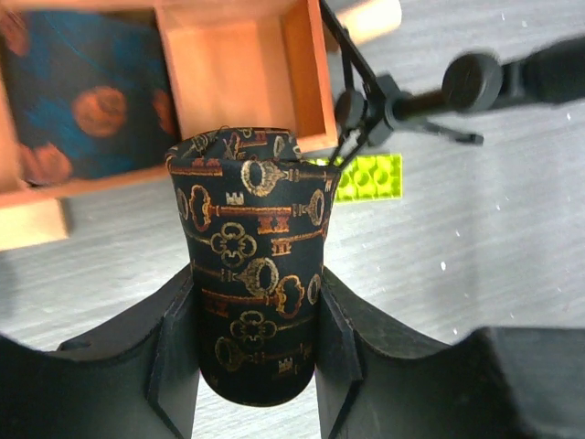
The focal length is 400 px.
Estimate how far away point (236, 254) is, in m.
0.100
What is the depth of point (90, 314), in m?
0.262
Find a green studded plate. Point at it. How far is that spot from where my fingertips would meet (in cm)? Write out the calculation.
Where the fingertips would meet: at (253, 269), depth ≈ 14.9 cm
Green studded plate: at (371, 178), depth ≈ 29.2 cm
Forward = object depth − fingertip depth = 29.2 − 14.9 = 14.3 cm
Right of the fingertips ≈ 8.4 cm
Down from the fingertips ≈ -4.9 cm
Straight-line distance = √(forward² + right² + down²) = √(14.3² + 8.4² + (-4.9)²) = 17.3 cm
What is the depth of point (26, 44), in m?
0.164
